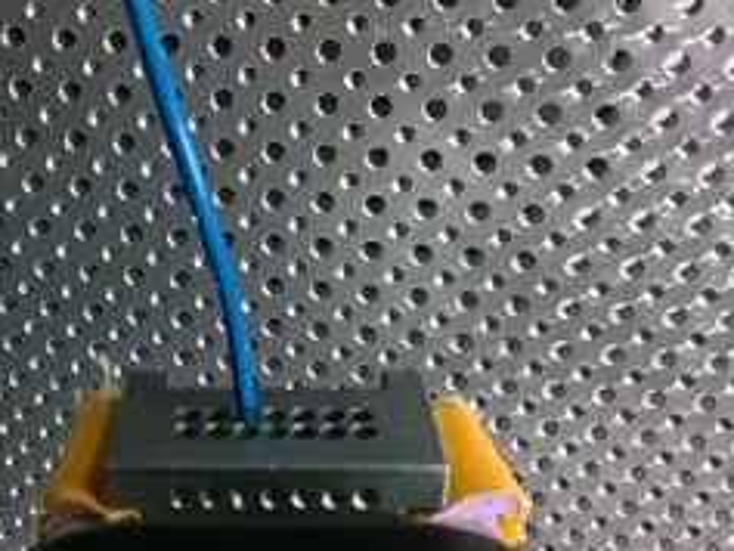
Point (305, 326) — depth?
15.7 in
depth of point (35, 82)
13.8 in
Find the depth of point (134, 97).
13.9 in
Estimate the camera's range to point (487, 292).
15.2 in
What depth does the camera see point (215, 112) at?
13.9 in
